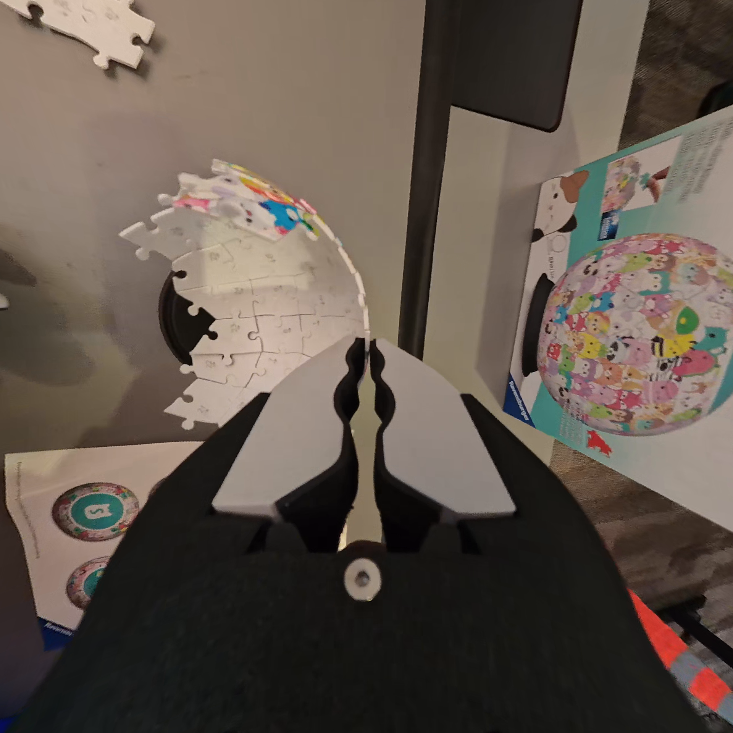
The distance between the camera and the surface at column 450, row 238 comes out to 23.1 centimeters.
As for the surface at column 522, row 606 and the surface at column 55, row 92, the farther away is the surface at column 55, row 92.
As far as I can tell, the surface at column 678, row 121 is 108.0 centimeters from the camera.
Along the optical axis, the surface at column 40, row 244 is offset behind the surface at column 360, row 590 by 11.3 centimeters.
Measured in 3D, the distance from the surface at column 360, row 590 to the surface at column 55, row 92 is 25.2 centimeters.
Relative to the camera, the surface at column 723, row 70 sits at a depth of 108.3 centimeters.
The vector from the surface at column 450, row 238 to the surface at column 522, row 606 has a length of 23.0 centimeters.
